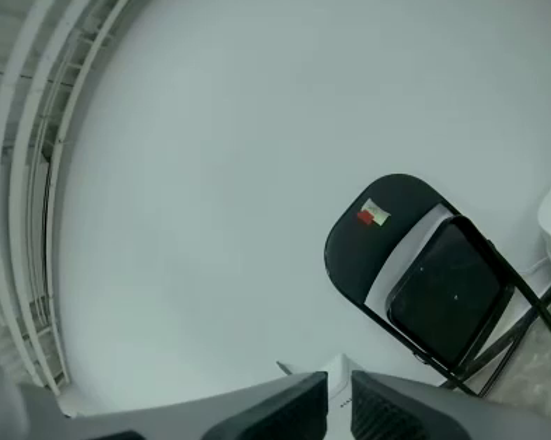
Estimate depth: the surface at (275, 94). Reply in plain English. The range from the camera to the surface at (275, 94) is 753 millimetres.
Distance between the chair @ (440, 287) and the surface at (390, 146) please
Reply in plain English. The chair @ (440, 287) and the surface at (390, 146) sit about 495 millimetres from each other.
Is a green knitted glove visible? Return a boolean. false
